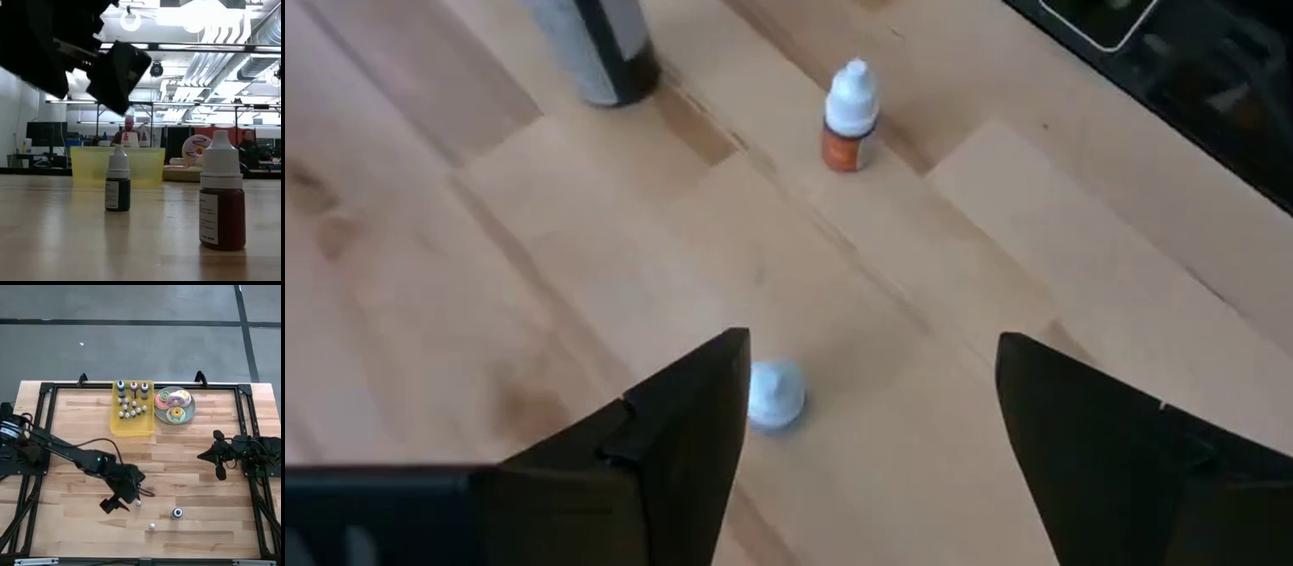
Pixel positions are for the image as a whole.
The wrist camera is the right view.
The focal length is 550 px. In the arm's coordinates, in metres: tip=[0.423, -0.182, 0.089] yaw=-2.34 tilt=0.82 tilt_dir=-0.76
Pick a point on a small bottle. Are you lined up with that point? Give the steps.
Small bottle: pixel (776, 394)
Going straight down, the gripper lands at: (869, 426)
Error right in the picture ≈ -0.024 m
Error up in the picture ≈ -0.001 m
Picture right, in the arm's axes = (cos(yaw), sin(yaw)) = (cos(-2.34), sin(-2.34)) = (-0.696, -0.718)
Picture up, in the arm's axes = (-sin(yaw), cos(yaw)) = (0.718, -0.696)
Move = error right × picture right + error up × picture up = -0.024 × (-0.696, -0.718) + (-0.001) × (0.718, -0.696) = (0.016, 0.018) m
Goal = tip + move = (0.423, -0.182) + (0.016, 0.018) = (0.439, -0.164) m
Distance to move = √(0.016² + 0.018²) = 0.024 m
Lined up (within 0.02 m)? 0.024 ≥ 0.02, so no
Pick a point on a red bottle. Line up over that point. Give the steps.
Red bottle: pixel (849, 118)
Going straight down, the gripper lands at: (869, 426)
Error right in the picture ≈ -0.006 m
Error up in the picture ≈ 0.091 m
Picture right, in the arm's axes = (cos(yaw), sin(yaw)) = (cos(-2.34), sin(-2.34)) = (-0.696, -0.718)
Picture up, in the arm's axes = (-sin(yaw), cos(yaw)) = (0.718, -0.696)
Move = error right × picture right + error up × picture up = -0.006 × (-0.696, -0.718) + 0.091 × (0.718, -0.696) = (0.070, -0.059) m
Goal = tip + move = (0.423, -0.182) + (0.070, -0.059) = (0.493, -0.241) m
Distance to move = √(0.070² + (-0.059)²) = 0.092 m
Lined up before moving (within 0.02 m)? 0.092 ≥ 0.02, so no
